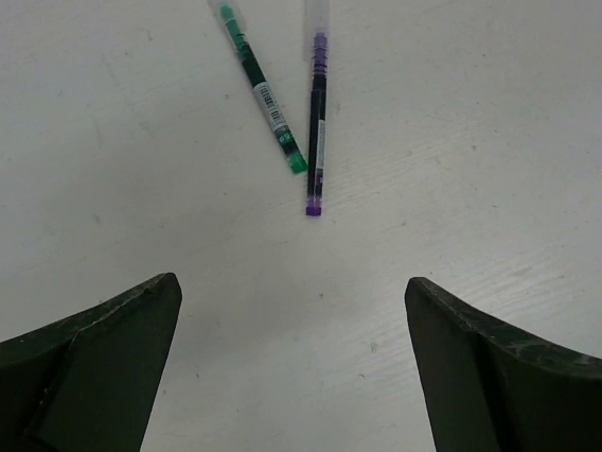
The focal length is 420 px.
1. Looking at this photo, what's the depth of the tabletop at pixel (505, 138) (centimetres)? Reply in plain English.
Close to 25.9 centimetres.
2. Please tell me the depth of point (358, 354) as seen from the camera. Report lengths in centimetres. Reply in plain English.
Around 25.4 centimetres.
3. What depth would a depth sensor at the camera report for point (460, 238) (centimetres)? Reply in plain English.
Estimated at 25.6 centimetres.
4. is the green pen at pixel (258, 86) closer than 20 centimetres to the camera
No
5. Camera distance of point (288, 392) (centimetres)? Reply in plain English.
Approximately 25.4 centimetres.
